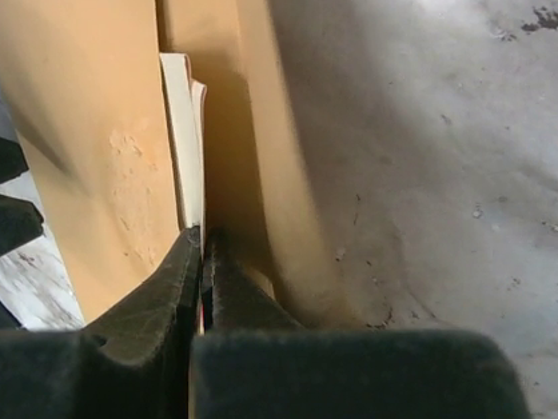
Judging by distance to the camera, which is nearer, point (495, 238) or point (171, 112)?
point (495, 238)

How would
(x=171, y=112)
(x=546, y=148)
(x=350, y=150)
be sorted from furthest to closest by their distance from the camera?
(x=171, y=112) > (x=350, y=150) > (x=546, y=148)

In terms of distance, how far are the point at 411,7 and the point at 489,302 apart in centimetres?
6.2

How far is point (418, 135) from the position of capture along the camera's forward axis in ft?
0.334

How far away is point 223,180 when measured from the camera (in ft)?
0.443

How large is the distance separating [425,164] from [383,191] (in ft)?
0.038

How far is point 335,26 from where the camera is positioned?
3.89 inches

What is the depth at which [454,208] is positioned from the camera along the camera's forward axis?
0.106 metres

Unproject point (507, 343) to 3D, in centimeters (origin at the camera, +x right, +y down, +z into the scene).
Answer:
(4.8, 2.8, 11.6)

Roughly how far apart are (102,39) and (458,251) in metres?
0.103

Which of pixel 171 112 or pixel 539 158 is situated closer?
pixel 539 158

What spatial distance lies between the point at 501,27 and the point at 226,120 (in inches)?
2.49

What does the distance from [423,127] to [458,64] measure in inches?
0.54

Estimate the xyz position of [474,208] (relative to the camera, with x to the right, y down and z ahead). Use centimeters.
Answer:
(3.7, 0.0, 10.4)

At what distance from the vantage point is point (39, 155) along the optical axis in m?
0.185

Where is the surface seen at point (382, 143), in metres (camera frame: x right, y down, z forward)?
(0.021, -0.013, 0.107)

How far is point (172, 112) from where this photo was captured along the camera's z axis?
13.3 cm

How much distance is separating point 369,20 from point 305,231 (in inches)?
2.13

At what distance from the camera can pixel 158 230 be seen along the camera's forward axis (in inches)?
6.48

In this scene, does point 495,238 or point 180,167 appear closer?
point 495,238

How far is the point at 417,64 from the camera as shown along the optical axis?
9.5cm

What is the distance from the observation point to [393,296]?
127 mm

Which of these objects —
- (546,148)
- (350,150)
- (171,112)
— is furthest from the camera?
(171,112)
